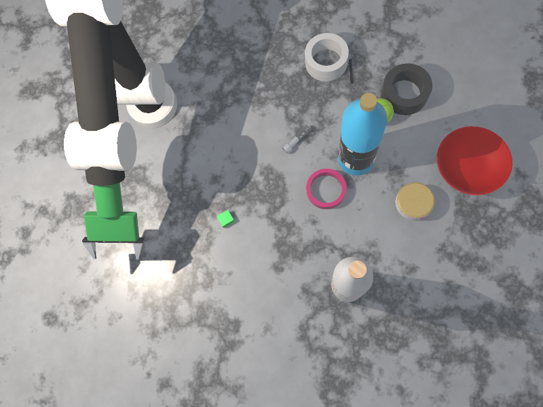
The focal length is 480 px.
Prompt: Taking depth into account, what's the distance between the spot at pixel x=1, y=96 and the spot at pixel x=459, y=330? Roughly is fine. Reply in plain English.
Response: approx 132 centimeters

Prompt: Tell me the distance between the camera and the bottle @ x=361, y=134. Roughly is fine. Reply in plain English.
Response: About 93 centimeters.

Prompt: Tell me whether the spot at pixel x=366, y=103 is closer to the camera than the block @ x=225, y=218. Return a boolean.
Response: true

